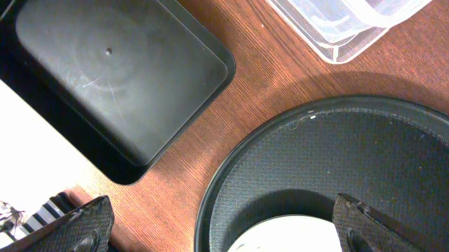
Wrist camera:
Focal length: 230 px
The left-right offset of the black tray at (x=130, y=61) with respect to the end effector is 113 millimeters left.
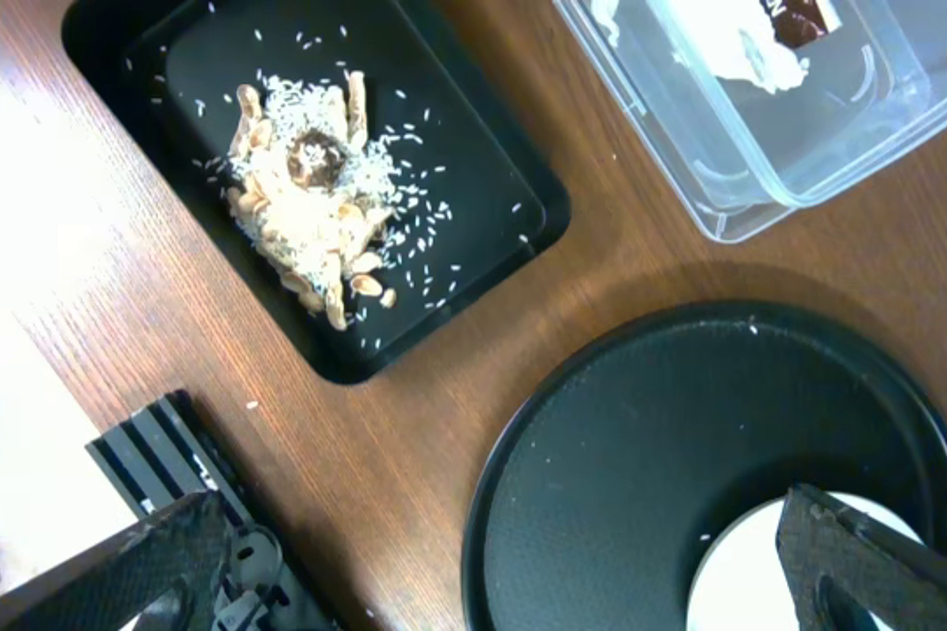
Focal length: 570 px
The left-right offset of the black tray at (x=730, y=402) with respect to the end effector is 157 millimeters right.
